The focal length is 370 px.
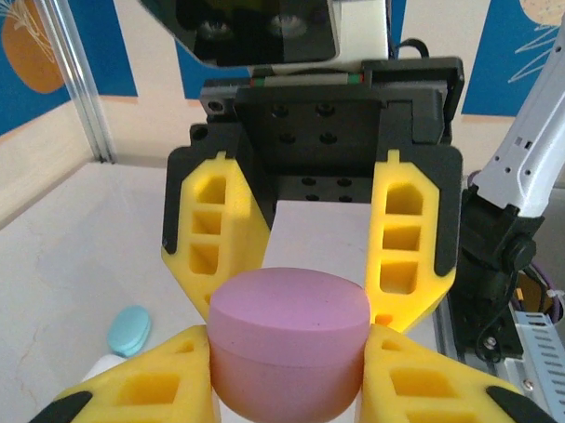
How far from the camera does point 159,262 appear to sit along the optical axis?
1.791ft

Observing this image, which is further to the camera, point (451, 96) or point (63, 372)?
point (63, 372)

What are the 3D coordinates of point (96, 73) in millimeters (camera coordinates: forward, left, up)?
(774, 395, 292)

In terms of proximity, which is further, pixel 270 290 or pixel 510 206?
pixel 510 206

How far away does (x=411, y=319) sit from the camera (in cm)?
10.4

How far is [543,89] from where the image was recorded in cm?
33.7

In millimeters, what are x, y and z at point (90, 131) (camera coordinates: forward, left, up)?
(830, 437, 182)

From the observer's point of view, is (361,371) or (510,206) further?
(510,206)

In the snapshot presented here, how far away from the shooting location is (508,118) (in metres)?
0.64

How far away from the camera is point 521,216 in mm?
366

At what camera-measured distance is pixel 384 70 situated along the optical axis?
12.4 centimetres

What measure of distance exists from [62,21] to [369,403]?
2.869ft

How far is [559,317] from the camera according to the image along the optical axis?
1.456ft

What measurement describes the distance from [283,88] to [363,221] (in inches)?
19.83

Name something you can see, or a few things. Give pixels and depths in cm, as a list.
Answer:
- case (290, 350): 6.9 cm

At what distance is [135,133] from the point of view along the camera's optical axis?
32.99 inches

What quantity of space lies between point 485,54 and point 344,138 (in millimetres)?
597

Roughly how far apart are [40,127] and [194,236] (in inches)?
29.82
